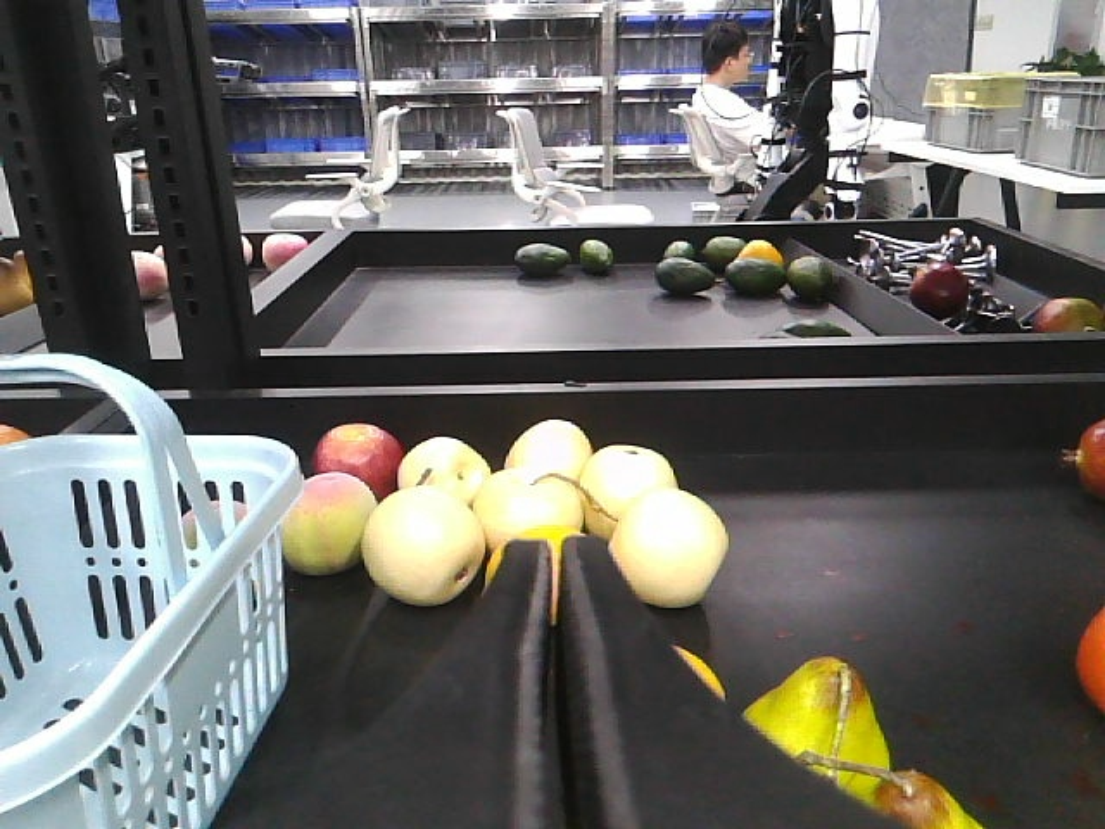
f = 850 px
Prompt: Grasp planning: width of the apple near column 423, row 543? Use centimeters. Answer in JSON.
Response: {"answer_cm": 8}

